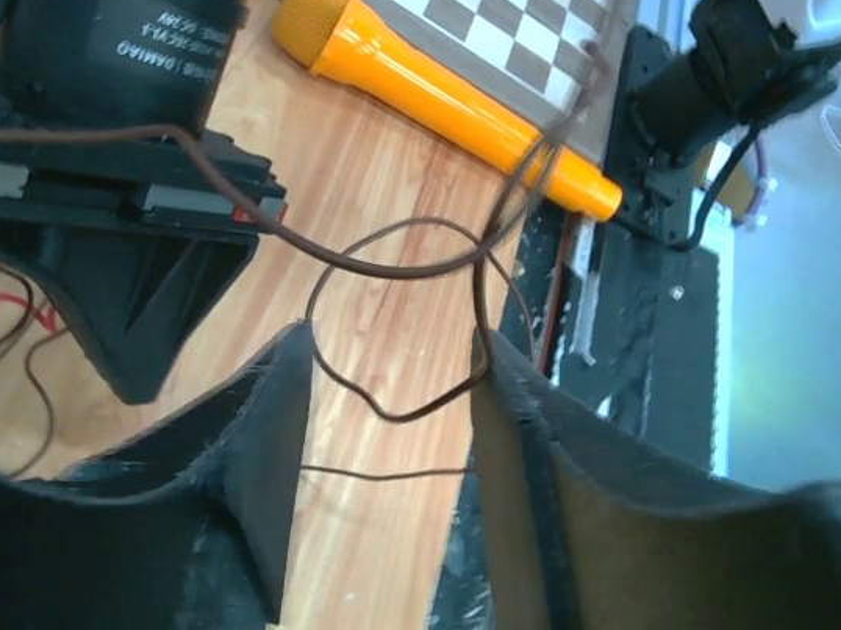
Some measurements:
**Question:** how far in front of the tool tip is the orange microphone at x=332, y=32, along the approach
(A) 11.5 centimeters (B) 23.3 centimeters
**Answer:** B

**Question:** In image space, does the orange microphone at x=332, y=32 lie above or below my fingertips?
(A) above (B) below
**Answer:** A

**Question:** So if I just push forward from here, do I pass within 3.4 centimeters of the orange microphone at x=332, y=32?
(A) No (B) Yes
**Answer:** A

